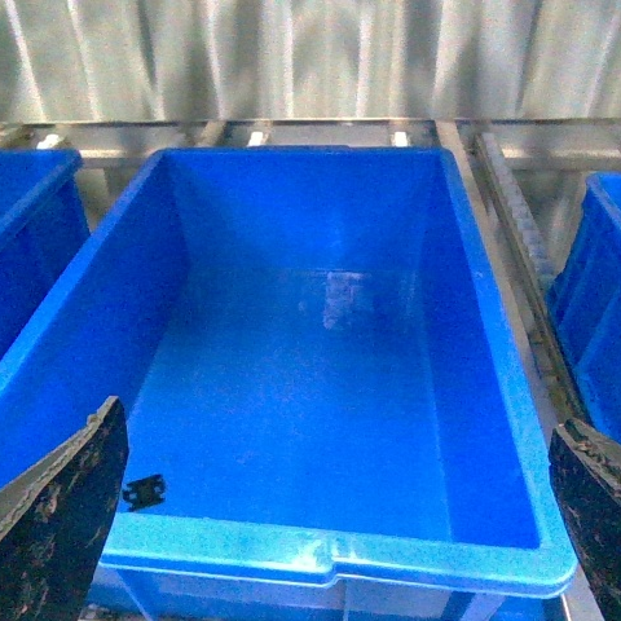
| the big blue box at x=335, y=558 L/R of the jaws | right |
| fingers to the big blue box at x=335, y=558 forward along the approach axis | 7.2cm |
| vertical aim offset for the big blue box at x=335, y=558, gripper frame | 14.3cm down |
